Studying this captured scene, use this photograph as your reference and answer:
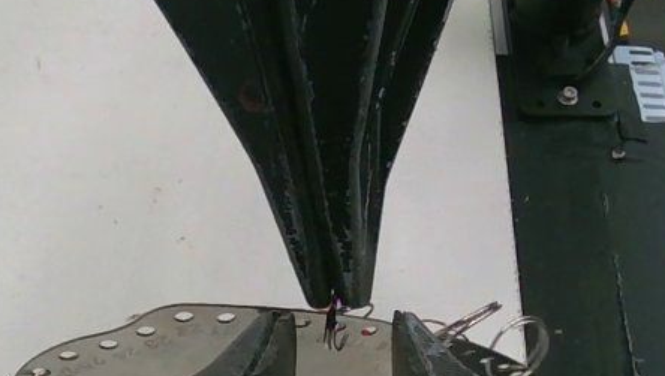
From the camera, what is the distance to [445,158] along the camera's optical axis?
44.1cm

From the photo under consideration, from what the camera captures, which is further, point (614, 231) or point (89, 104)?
point (89, 104)

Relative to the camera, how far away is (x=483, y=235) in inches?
16.15

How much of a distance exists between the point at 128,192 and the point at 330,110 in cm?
35.1

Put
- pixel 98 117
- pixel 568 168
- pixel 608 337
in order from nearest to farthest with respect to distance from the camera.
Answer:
pixel 608 337, pixel 568 168, pixel 98 117

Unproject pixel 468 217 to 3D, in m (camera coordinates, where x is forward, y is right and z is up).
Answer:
(0.417, 0.088, -0.020)

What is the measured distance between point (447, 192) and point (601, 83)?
0.473 feet

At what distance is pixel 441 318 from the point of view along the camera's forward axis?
0.382 metres

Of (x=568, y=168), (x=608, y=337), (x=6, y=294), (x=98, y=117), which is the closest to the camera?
(x=608, y=337)

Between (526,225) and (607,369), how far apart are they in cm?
10.1

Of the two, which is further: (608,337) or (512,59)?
(512,59)

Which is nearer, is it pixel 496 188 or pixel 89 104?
pixel 496 188

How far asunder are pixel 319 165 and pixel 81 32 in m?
0.452

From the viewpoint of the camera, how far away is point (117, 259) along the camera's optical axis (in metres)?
0.409

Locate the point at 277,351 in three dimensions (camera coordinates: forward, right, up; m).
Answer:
(0.116, -0.010, -0.030)

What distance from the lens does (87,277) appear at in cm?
40.3

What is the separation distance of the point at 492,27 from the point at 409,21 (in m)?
0.402

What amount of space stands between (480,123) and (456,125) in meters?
0.017

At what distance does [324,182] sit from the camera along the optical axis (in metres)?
0.121

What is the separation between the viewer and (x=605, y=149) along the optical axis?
1.444 ft

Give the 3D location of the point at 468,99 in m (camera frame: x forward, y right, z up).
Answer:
(0.468, 0.097, 0.062)

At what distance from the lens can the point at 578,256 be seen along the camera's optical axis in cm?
40.0

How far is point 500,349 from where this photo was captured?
37.0 cm
